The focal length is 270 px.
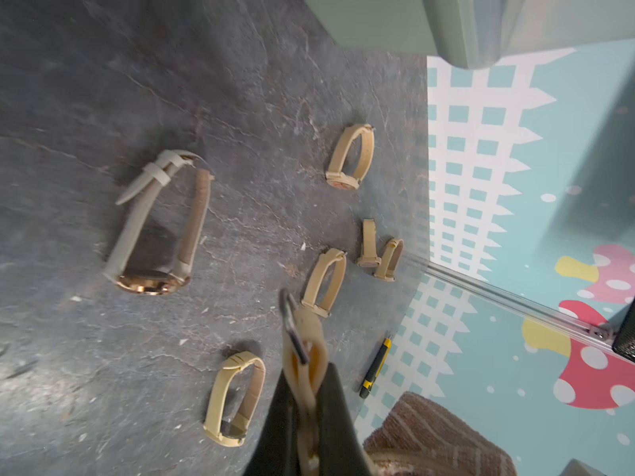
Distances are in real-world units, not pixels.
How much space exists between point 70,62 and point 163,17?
46mm

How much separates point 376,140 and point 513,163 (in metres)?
0.30

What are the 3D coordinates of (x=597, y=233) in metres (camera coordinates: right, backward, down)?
(0.530, -0.522, -0.008)

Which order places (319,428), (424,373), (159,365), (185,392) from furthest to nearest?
(424,373)
(185,392)
(159,365)
(319,428)

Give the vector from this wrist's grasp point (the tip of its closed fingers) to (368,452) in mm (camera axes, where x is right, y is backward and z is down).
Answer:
(34, -69, 74)

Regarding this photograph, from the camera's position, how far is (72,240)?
12.1 centimetres

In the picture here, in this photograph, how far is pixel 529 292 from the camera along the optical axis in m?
0.76

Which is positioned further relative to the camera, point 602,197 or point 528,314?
point 528,314

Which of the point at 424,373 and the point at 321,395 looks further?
the point at 424,373

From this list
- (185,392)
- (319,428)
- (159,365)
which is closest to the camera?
(319,428)

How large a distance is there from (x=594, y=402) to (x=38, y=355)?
999mm

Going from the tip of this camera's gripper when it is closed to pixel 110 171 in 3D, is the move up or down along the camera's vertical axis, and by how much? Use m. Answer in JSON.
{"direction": "up", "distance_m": 0.078}

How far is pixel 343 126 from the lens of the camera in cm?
27.3

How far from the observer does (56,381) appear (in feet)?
0.45

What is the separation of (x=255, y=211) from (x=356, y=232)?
0.20 metres

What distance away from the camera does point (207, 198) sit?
0.556 ft

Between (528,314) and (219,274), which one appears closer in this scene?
(219,274)

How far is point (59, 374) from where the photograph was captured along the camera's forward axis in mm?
137

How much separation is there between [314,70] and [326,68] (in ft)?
0.06

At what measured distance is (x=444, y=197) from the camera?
611mm

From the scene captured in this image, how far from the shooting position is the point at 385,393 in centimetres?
74.6

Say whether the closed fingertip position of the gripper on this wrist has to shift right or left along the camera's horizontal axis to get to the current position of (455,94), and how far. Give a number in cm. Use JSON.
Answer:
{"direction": "right", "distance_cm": 22.0}

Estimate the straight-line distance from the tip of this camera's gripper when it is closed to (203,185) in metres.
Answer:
0.12

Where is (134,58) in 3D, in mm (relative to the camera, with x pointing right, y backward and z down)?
(-85, -118, -78)

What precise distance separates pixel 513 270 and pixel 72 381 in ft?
2.85

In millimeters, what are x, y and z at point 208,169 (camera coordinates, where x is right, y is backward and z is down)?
(-69, -165, -40)

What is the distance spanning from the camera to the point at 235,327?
0.24m
